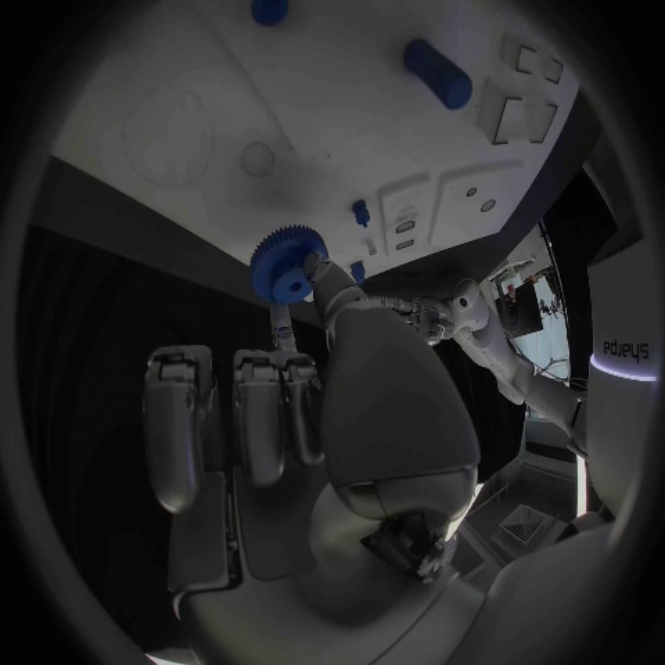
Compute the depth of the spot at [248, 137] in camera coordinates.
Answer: approx. 8.6 centimeters
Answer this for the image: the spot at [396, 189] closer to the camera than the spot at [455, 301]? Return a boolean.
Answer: true
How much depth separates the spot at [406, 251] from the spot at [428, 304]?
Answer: approx. 9.8 centimeters
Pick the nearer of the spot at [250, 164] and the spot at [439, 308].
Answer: the spot at [250, 164]
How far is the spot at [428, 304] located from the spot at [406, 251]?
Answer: approx. 14.2 centimeters
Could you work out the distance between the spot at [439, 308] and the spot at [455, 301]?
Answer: approx. 3.6 centimeters
